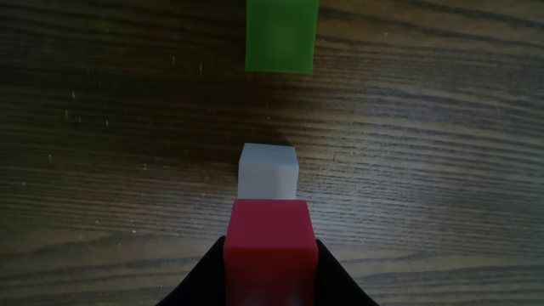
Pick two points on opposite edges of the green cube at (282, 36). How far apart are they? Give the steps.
True size ≈ 2.5 cm
Edges: (246, 35), (314, 37)
Apparent size = sqrt((314 - 246)^2 + (37 - 35)^2) = 68 px
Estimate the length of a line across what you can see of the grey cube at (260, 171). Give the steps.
True size ≈ 2.6 cm
Edges: (238, 170), (298, 173)
Apparent size = sqrt((298 - 238)^2 + (173 - 170)^2) = 60 px
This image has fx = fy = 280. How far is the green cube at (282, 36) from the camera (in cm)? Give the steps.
Depth = focal length * true size / apparent size = 280 * 2.5 / 68 = 10.3 cm
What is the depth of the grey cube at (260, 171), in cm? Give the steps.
Depth = focal length * true size / apparent size = 280 * 2.6 / 60 = 12.1 cm
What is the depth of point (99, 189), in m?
0.151
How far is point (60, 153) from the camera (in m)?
0.144
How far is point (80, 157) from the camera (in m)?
0.145
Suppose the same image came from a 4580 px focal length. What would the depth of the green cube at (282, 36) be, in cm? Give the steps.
Depth = focal length * true size / apparent size = 4580 * 2.5 / 68 = 168.4 cm
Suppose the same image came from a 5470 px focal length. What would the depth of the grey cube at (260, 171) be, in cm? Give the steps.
Depth = focal length * true size / apparent size = 5470 * 2.6 / 60 = 237.0 cm
